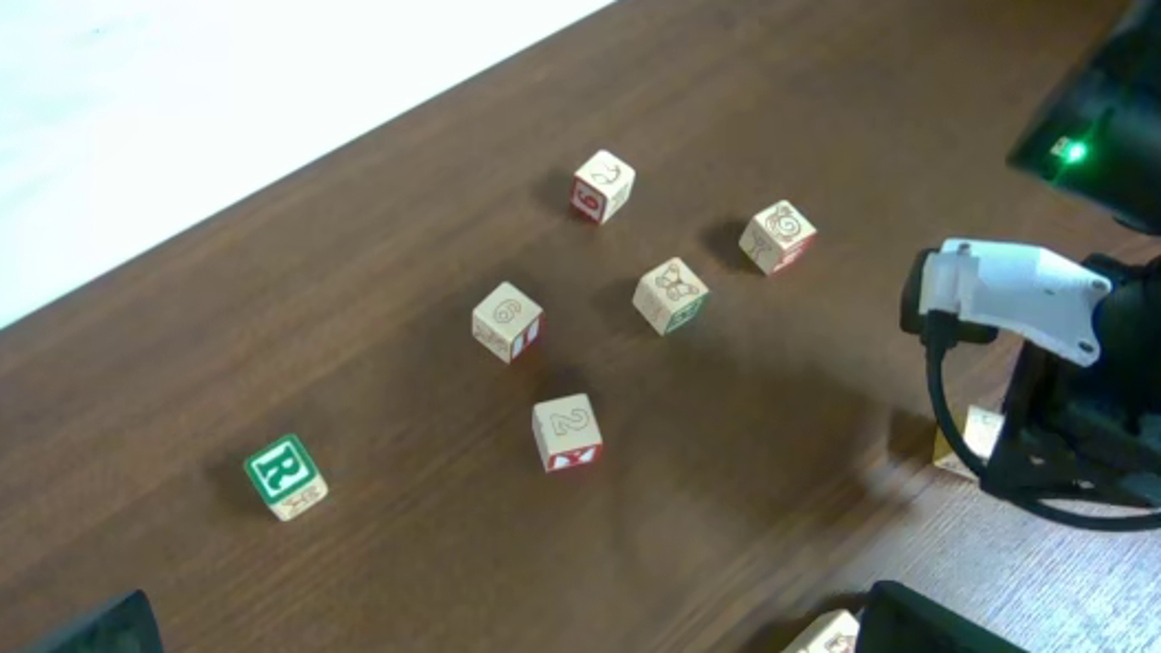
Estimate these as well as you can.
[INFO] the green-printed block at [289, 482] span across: 3.0 cm.
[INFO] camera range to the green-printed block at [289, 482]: 36.9 cm.
